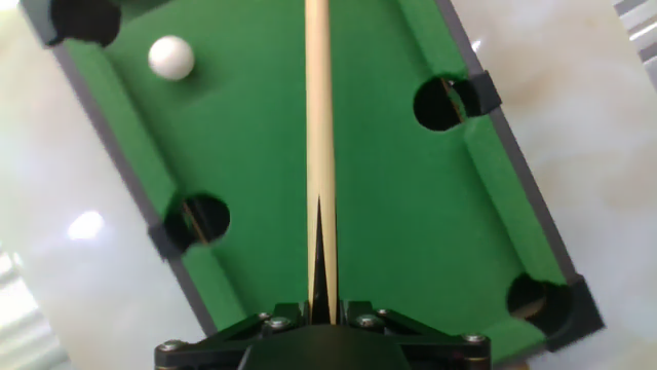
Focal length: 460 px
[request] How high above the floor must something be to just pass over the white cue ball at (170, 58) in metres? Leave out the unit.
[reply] 0.075
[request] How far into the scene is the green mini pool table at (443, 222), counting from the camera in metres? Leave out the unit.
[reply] 0.308
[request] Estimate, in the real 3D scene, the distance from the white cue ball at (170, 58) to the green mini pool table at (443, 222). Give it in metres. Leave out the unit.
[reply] 0.200
